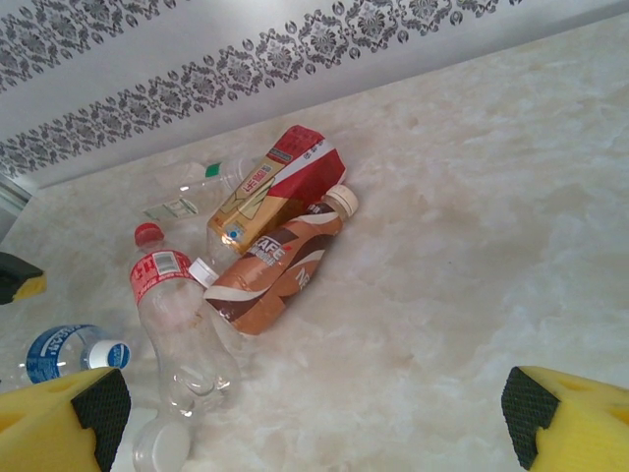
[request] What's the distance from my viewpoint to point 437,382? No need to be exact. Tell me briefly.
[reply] Point 437,382 sits about 0.27 m away.
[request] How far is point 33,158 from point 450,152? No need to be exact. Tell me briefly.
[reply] Best guess: 0.71 m.
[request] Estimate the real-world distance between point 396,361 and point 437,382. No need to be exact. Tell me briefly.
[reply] roughly 0.03 m
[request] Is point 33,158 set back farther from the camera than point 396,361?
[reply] yes
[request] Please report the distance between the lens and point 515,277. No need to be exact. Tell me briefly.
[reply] Close to 0.28 m.
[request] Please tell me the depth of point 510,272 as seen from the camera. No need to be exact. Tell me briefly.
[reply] 0.29 m or so.
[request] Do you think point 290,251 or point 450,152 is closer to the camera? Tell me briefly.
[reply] Point 290,251.
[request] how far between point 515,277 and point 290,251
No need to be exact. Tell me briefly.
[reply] Roughly 0.17 m in a straight line.
